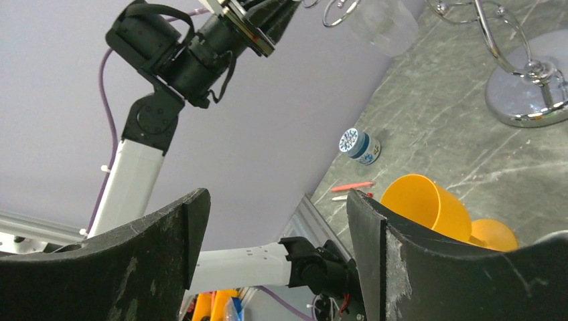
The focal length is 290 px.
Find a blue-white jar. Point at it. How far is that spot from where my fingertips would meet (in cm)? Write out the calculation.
Where the fingertips would meet: pixel (277, 195), depth ~ 14.9 cm
Blue-white jar: pixel (360, 146), depth ~ 62.2 cm
Forward = object depth - fingertip depth = 62.2 - 14.9 = 47.3 cm
Right of the fingertips ~ 15.7 cm
Down from the fingertips ~ -4.5 cm
Total distance = sqrt(forward**2 + right**2 + down**2) = sqrt(47.3**2 + 15.7**2 + (-4.5)**2) = 50.0 cm
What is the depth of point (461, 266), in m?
0.050
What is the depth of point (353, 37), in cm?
71.4
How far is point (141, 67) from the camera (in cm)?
34.8
